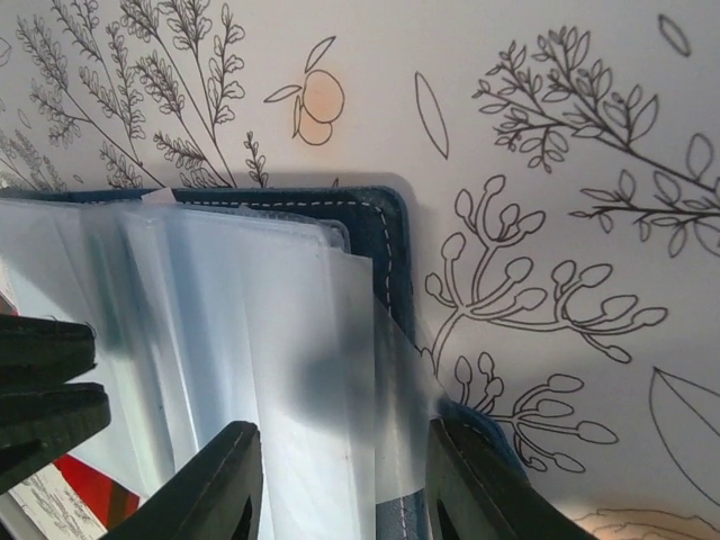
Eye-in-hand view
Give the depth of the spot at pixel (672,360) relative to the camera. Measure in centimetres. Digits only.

7.1

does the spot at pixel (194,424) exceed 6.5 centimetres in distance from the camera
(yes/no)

yes

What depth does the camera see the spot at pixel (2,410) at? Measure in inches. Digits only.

3.9

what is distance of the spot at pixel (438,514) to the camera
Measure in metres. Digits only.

0.091

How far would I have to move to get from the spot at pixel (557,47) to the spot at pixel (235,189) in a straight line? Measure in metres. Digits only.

0.068

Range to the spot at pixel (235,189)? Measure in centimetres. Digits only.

10.6

